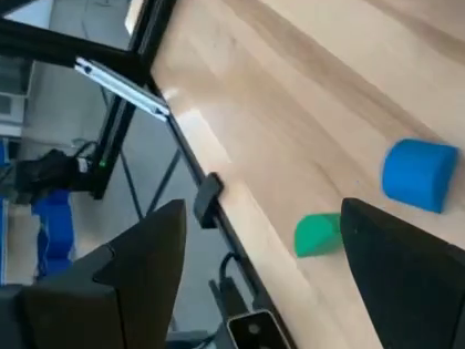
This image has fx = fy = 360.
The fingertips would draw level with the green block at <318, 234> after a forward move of 0.10 metres.
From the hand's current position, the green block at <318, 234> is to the right.
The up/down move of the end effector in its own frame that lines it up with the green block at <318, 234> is 0.07 metres down.
